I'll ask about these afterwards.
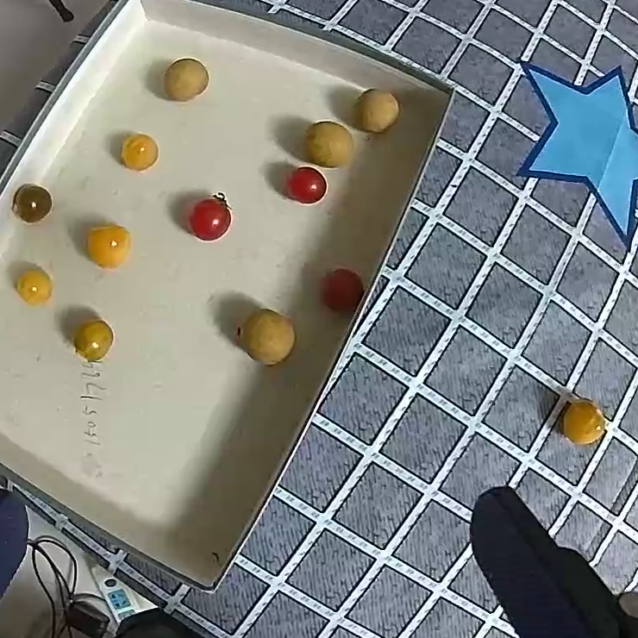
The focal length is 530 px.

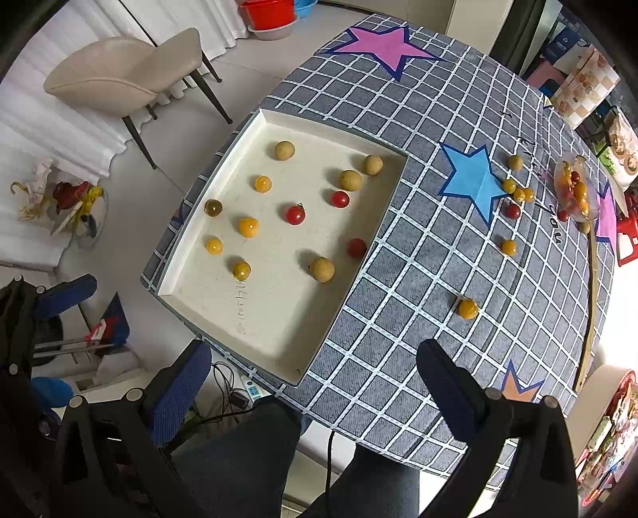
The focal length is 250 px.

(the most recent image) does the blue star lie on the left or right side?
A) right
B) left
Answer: A) right
